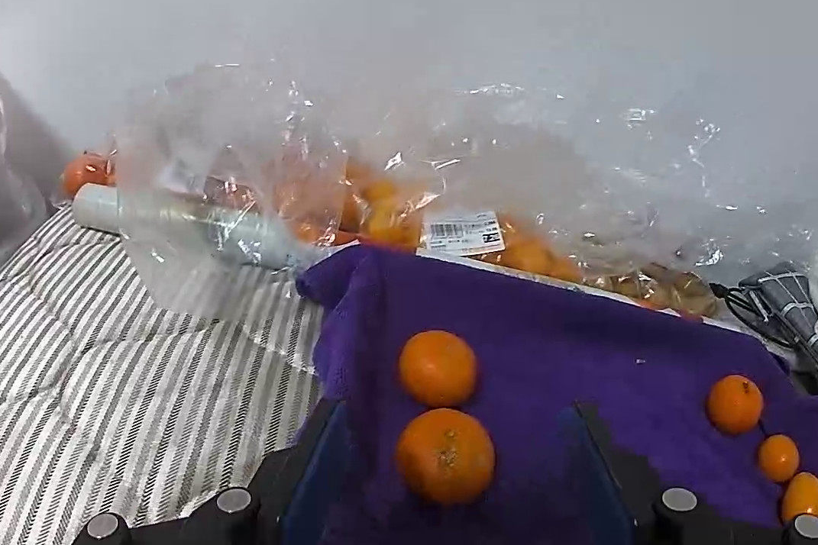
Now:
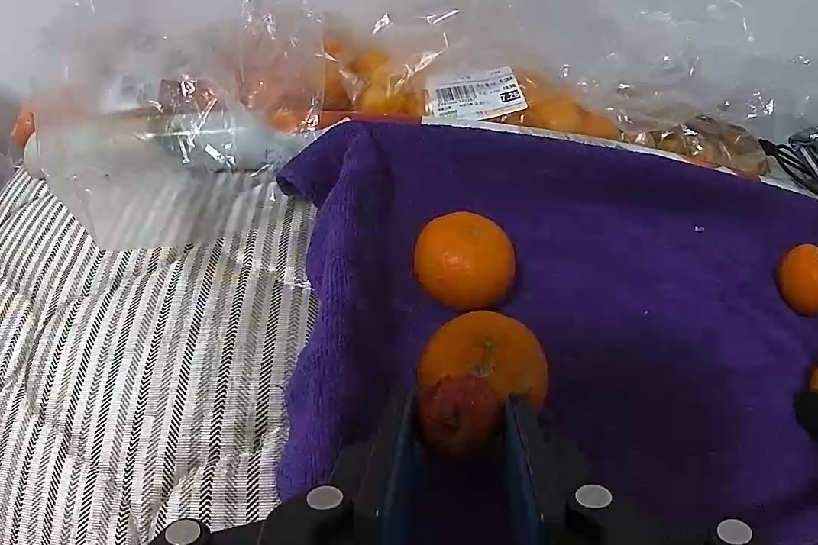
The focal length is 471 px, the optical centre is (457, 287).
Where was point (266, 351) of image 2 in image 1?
[275, 415]
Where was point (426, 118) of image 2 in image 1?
[420, 250]
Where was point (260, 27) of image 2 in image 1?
[296, 148]
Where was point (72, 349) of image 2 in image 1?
[108, 380]
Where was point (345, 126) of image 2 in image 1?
[356, 248]
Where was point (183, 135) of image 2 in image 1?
[221, 226]
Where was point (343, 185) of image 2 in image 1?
[351, 296]
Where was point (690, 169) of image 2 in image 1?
[638, 311]
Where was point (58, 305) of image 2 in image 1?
[96, 341]
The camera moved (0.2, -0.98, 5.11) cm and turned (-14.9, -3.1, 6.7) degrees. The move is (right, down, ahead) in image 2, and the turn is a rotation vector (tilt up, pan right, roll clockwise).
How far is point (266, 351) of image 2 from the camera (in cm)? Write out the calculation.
Same point in image 1: (275, 415)
Lens distortion: too large to triangulate
Estimated depth ≈ 16.1 cm
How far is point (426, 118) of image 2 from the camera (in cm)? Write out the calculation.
Same point in image 1: (420, 250)
Lens distortion: too large to triangulate
Estimated depth ≈ 26.1 cm
